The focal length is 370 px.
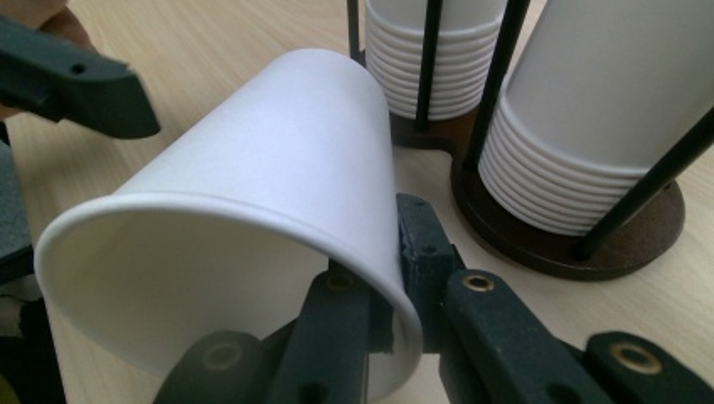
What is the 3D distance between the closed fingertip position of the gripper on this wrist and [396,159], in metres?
0.105

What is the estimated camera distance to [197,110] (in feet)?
0.800

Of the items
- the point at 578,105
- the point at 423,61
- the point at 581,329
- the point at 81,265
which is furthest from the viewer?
the point at 423,61

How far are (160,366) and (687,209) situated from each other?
23.8cm

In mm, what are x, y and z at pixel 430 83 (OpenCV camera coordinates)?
(37, -60, 184)

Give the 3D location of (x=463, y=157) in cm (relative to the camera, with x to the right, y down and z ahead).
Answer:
(5.7, -2.3, 19.4)

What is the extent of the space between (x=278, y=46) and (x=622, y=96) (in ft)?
0.794

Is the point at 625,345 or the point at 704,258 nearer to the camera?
the point at 625,345

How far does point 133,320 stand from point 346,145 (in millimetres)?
62

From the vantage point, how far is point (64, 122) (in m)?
0.240

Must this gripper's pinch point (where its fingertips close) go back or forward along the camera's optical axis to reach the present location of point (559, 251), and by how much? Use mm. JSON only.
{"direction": "forward", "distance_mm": 48}

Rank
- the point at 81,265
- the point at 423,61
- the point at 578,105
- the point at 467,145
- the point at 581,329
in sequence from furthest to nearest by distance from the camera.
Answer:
the point at 467,145
the point at 423,61
the point at 581,329
the point at 578,105
the point at 81,265

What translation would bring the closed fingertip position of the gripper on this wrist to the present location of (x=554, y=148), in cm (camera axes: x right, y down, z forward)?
(6.5, -2.6, 2.3)

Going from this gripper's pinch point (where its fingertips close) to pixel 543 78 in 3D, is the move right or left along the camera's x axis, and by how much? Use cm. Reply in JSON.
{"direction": "right", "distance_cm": 5.8}

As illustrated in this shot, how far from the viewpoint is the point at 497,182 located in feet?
0.552

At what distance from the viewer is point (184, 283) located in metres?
0.095

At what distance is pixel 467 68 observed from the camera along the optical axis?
185 mm

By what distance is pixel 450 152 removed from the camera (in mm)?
209

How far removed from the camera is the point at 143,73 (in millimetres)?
272

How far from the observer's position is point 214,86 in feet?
0.850

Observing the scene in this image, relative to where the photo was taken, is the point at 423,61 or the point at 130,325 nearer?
the point at 130,325

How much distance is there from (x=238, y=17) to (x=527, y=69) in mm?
268

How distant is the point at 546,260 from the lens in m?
0.159

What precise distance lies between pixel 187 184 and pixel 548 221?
150mm

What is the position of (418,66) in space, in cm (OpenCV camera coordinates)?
(3.1, -6.8, 18.4)

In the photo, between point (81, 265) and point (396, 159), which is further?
point (396, 159)

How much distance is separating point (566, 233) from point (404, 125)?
0.330 ft
